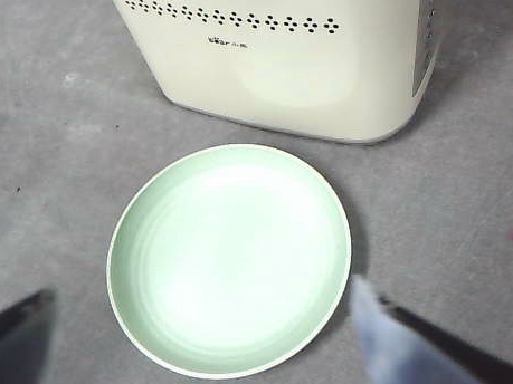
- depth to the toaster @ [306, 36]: 334 millimeters
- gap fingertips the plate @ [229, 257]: 288 millimeters
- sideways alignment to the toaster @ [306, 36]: right: 65 millimeters
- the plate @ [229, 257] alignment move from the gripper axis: right: 17 millimeters, down: 123 millimeters
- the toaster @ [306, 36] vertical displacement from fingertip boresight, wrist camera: up: 54 millimeters
